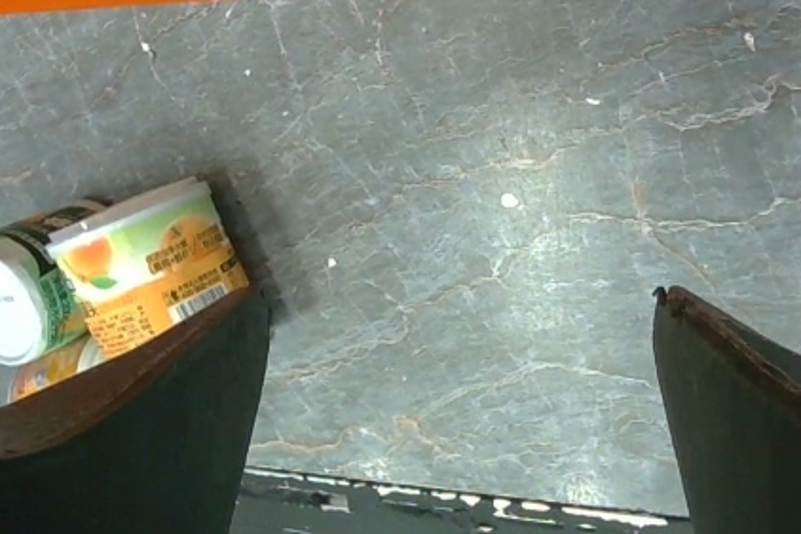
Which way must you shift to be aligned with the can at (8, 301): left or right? left
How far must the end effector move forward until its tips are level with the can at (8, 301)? approximately 11.1cm
